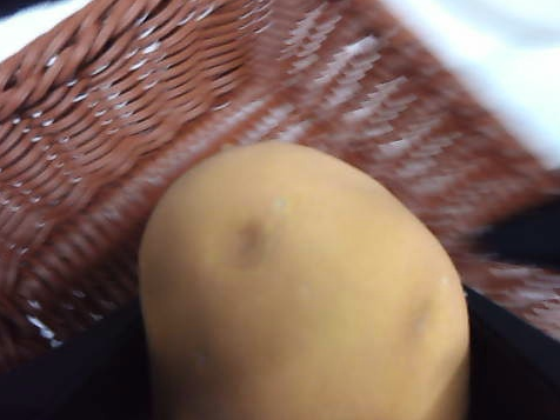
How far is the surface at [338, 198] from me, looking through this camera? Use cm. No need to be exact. 11 cm
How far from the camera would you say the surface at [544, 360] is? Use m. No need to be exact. 0.10 m
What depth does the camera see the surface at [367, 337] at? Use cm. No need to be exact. 10 cm
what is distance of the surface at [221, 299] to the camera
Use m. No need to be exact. 0.10 m
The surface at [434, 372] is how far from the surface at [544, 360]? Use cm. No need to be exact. 2 cm
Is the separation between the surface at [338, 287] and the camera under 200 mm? Yep
